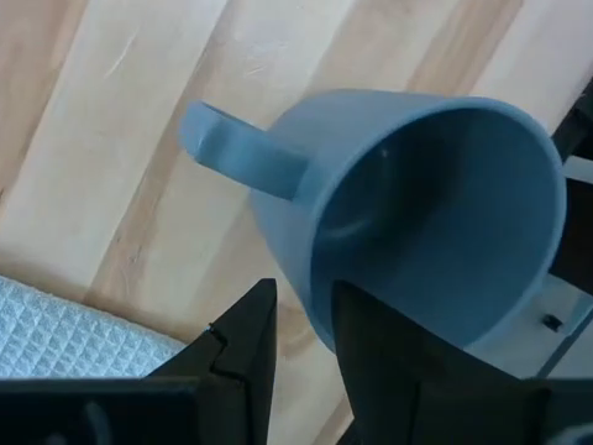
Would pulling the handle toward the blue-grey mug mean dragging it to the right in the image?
yes
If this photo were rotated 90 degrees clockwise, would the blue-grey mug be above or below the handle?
below
